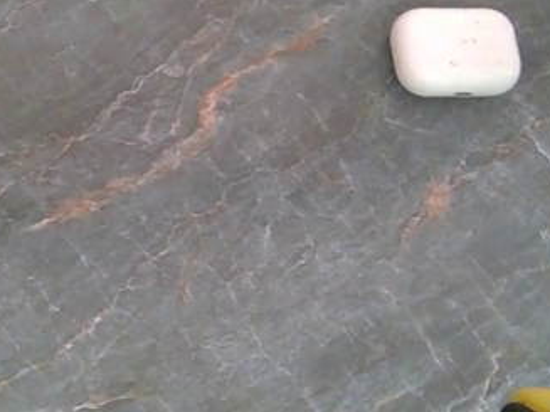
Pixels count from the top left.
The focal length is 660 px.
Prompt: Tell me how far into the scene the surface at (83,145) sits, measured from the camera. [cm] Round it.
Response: Around 29 centimeters.

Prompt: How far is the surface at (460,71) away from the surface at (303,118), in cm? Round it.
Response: Around 8 centimeters.

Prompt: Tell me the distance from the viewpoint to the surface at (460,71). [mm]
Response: Around 324 millimeters.

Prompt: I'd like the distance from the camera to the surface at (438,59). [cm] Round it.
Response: Around 32 centimeters.

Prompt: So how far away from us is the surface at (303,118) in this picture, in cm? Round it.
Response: Around 32 centimeters.

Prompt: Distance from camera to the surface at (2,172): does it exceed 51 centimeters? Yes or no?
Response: No.

